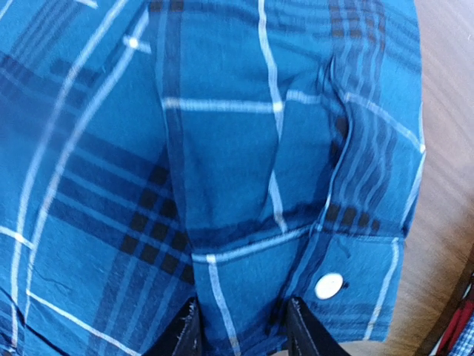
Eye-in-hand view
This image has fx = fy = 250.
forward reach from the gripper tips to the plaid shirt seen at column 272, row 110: 3 centimetres
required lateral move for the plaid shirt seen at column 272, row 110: Right
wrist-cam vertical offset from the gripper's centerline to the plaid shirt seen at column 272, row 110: Up by 7 centimetres
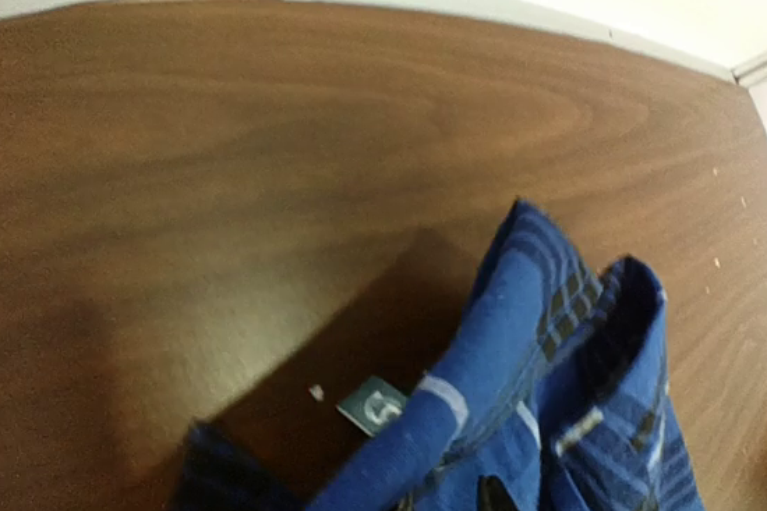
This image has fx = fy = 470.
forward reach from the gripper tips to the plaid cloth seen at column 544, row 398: 5 centimetres
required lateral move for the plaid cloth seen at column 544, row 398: Right
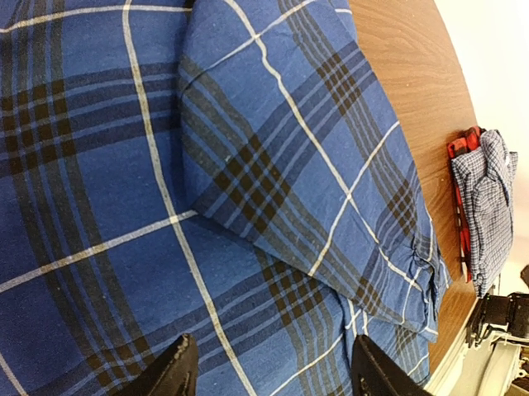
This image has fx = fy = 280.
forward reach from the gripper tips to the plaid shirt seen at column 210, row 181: 5 centimetres
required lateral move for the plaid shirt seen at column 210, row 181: Left
